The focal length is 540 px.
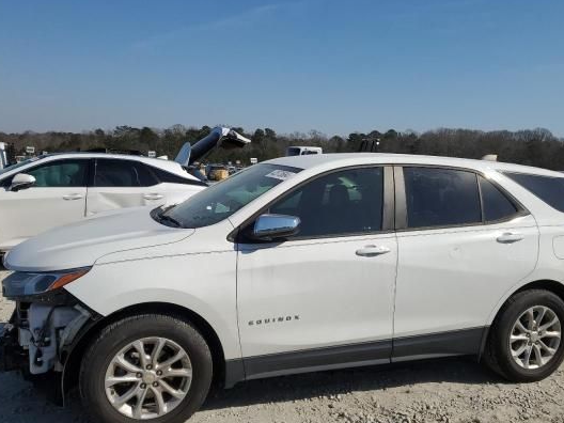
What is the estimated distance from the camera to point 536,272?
4088 millimetres

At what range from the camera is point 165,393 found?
333 cm

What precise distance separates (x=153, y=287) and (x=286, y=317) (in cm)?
87

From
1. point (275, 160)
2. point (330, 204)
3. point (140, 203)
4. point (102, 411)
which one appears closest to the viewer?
point (102, 411)

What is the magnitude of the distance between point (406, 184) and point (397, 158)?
0.25 metres

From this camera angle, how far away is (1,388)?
3909 millimetres

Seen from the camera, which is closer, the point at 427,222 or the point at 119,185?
the point at 427,222

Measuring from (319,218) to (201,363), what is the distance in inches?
48.2

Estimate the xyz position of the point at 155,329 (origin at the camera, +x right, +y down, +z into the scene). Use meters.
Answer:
(-0.75, 0.70, 3.23)

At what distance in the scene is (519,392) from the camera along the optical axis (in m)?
4.06

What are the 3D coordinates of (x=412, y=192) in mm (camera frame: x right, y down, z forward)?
(957, -136, 3952)

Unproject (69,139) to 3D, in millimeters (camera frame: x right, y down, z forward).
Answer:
(-20368, -6914, 52792)

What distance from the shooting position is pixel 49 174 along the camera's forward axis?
305 inches

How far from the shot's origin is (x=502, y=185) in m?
4.21

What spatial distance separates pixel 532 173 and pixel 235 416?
2994mm

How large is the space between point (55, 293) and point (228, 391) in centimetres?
149

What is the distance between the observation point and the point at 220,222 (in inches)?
138

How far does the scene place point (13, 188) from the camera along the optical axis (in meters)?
7.43

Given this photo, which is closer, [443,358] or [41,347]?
[41,347]

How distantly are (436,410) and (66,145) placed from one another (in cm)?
4827

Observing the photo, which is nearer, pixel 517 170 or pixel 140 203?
pixel 517 170

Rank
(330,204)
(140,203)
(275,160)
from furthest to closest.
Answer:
1. (140,203)
2. (275,160)
3. (330,204)

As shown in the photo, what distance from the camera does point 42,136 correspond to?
219 ft
